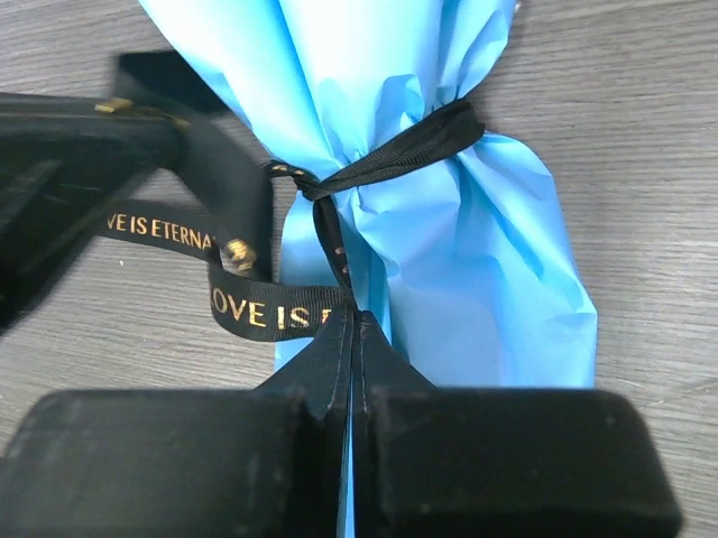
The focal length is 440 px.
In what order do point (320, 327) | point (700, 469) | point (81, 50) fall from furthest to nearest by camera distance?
1. point (81, 50)
2. point (700, 469)
3. point (320, 327)

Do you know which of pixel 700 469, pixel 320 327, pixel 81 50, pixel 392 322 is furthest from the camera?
pixel 81 50

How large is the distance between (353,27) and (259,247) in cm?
7.9

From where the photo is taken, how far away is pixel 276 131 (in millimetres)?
141

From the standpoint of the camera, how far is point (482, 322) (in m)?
0.163

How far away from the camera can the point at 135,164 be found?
0.449ft

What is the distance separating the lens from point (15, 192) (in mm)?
117

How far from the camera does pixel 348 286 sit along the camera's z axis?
0.145 meters

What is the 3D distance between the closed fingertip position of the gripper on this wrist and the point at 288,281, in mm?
29

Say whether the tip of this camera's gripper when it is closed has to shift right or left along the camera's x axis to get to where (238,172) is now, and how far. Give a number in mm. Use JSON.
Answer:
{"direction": "left", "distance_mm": 40}

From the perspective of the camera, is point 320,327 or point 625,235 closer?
point 320,327

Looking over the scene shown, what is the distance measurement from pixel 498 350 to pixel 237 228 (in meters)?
0.106

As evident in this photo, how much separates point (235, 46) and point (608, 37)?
13.2 centimetres

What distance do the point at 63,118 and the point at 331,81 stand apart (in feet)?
0.247

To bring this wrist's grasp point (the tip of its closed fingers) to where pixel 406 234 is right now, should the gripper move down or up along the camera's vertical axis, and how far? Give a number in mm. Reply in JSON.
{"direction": "up", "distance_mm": 29}

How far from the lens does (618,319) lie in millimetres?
172

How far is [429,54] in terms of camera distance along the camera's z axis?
13.9cm

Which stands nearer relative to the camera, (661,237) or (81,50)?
(661,237)

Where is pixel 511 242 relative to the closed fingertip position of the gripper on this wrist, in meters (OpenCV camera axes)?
(0.057, -0.027, 0.008)

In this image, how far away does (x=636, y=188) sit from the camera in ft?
0.534

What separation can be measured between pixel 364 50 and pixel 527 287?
0.317 feet

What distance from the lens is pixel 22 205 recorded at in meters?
0.121

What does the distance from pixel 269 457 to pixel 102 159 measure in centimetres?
12.7

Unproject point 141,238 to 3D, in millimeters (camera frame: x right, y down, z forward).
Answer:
(-125, -17, 250)

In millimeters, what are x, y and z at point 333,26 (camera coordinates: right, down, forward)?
(-8, -72, 130)

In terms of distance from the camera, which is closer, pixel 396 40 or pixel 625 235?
pixel 396 40

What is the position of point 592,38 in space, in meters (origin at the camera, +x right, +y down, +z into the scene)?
(0.085, -0.085, 0.160)
